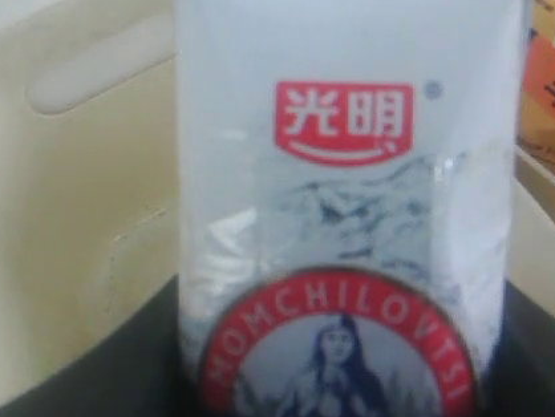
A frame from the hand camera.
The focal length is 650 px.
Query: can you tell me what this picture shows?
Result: a close-up, slightly blurry view of a white package with red logos in front of a pale yellowish plastic-looking surface, with something orange at the right edge.
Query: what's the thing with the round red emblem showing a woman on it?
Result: a momchilovtsi drink package
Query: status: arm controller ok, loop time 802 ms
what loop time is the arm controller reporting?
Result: 802 ms
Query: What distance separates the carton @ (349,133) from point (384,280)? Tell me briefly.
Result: The Euclidean distance from the carton @ (349,133) to point (384,280) measures 1.8 cm.
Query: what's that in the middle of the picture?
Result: it's a white package with red branding on the front.
